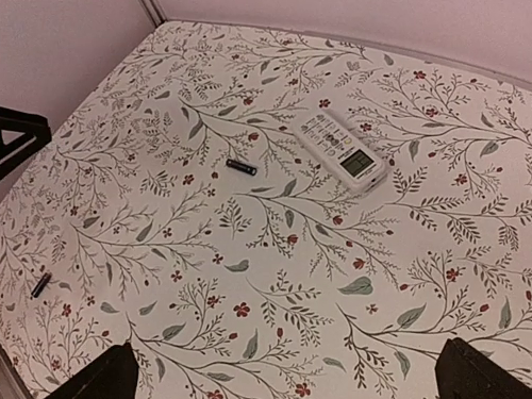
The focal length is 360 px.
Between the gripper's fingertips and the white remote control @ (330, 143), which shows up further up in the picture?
the white remote control @ (330, 143)
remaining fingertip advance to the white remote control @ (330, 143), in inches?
13.5 in
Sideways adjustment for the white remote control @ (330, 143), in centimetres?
5.8 cm right
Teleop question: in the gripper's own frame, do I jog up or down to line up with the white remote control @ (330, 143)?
down
